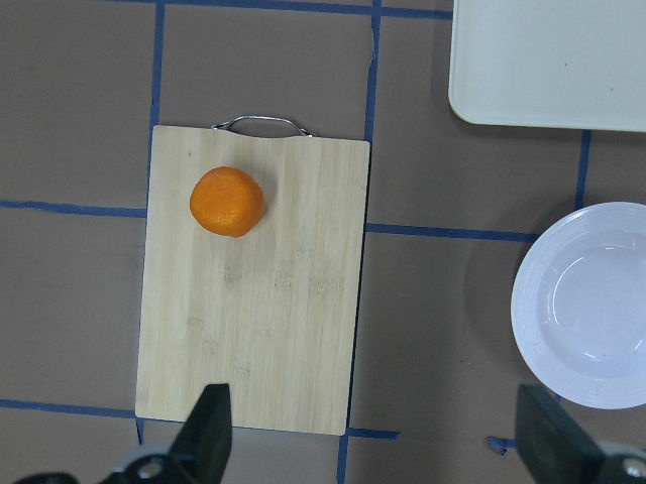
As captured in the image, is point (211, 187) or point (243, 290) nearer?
point (211, 187)

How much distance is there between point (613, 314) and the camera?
0.529 metres

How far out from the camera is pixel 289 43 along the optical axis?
0.522m

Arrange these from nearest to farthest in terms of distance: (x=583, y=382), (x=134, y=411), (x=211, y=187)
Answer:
(x=211, y=187), (x=583, y=382), (x=134, y=411)

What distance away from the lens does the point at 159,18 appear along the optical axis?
0.523 m

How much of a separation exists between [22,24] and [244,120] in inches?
10.81

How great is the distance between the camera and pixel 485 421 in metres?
0.544

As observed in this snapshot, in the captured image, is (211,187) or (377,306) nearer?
(211,187)

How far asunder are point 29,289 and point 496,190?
1.803ft

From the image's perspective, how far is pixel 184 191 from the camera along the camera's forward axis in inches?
20.67

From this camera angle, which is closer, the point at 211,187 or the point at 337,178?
the point at 211,187

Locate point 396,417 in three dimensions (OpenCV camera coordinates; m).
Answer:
(0.082, 0.203, 0.545)

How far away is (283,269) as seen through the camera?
527 mm

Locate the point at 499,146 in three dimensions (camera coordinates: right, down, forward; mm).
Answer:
(194, -109, 524)

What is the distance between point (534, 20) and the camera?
0.512 m

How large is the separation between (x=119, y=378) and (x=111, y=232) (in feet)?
0.564

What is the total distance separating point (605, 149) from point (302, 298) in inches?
14.88

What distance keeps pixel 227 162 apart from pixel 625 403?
51.4 cm

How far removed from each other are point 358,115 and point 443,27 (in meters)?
0.133

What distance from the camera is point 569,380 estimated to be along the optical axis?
1.680 ft

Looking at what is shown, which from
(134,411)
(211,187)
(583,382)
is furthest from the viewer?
(134,411)

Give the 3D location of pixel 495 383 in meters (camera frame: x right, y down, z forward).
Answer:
(0.196, 0.162, 0.541)

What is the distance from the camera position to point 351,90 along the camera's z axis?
0.523 meters
